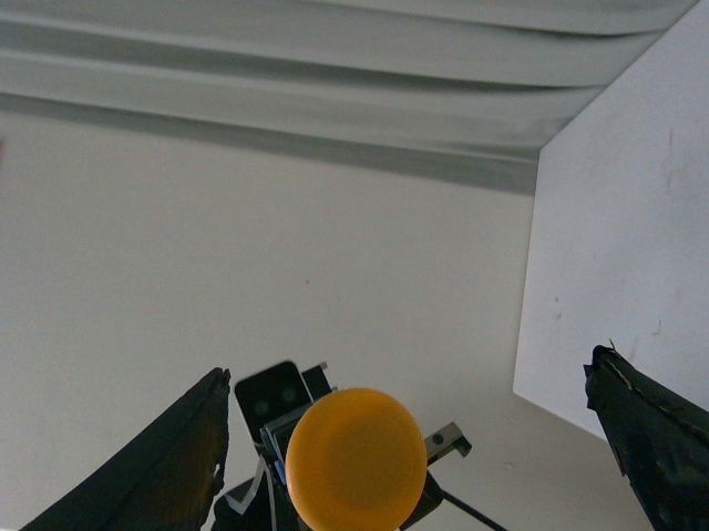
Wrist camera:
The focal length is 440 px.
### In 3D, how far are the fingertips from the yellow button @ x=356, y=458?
Around 0.025 meters to the yellow button @ x=356, y=458.

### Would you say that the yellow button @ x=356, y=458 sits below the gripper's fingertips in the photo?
Yes.

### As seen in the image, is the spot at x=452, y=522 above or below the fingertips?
In the image, the spot at x=452, y=522 is below the fingertips.

